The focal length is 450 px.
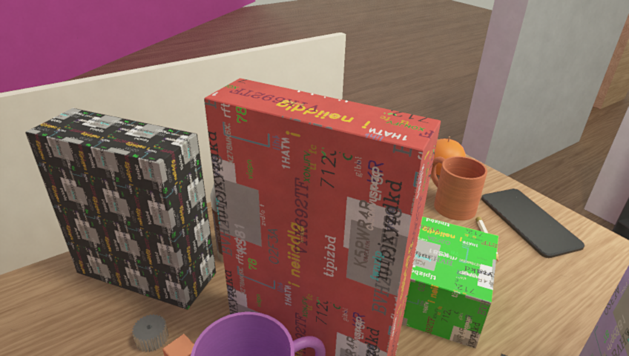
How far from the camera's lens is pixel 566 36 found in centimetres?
195.4

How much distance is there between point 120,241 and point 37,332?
14.3 cm

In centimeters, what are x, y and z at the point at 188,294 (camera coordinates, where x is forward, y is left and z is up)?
(55.4, 15.5, -14.2)

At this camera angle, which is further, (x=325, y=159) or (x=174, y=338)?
(x=174, y=338)

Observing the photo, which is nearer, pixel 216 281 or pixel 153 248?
pixel 153 248

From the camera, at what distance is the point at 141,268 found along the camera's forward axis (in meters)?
0.55

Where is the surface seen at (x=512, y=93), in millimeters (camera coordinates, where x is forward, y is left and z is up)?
(1916, -842, 360)

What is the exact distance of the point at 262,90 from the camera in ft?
1.27

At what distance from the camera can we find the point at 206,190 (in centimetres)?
109.7

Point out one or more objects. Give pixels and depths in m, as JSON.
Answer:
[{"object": "box", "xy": [319, 211], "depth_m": 0.378}, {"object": "mug", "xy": [458, 190], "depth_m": 0.695}, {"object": "phone", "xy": [532, 223], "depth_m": 0.709}]

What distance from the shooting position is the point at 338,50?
1.13 metres

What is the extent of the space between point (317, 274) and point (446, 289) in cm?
16.6

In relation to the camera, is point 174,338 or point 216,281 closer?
point 174,338

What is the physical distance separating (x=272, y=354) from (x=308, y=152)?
23.1cm

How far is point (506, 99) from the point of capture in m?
1.91

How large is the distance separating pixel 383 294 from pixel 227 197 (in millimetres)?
166

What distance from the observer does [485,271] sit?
52.0 cm

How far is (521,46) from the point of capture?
5.872 ft
